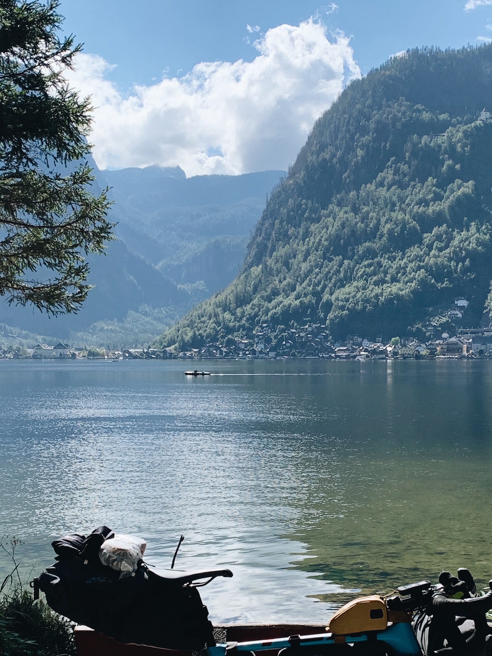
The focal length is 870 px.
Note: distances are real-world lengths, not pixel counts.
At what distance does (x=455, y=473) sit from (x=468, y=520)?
9.82 meters

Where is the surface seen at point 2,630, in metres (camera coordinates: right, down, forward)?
(-1.58, 1.97, 5.59)

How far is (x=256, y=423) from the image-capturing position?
185 ft

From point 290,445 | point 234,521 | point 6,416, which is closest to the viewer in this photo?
point 234,521

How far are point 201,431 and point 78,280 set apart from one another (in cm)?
4437

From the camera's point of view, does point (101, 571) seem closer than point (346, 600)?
Yes

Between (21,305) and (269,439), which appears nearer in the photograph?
(21,305)

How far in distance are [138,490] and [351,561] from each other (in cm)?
1402

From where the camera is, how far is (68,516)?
25.4 metres

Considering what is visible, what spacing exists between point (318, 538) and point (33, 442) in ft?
99.0

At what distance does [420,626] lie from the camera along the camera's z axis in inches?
123

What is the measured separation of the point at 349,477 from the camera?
3118cm

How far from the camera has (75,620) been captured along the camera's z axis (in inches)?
126

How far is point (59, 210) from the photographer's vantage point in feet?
27.4

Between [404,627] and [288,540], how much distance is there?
1801cm

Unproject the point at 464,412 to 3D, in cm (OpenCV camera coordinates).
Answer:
(1567, 609, 6124)

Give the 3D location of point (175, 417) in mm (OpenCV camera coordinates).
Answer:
(-5143, 6743, 64480)

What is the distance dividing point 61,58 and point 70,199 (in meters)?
1.23

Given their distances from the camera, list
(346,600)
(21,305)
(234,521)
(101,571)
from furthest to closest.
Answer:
(234,521) > (346,600) > (21,305) > (101,571)

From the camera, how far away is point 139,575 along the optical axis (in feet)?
10.4

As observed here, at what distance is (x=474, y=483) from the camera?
2865cm

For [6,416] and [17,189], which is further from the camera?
[6,416]

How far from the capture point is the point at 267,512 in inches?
984
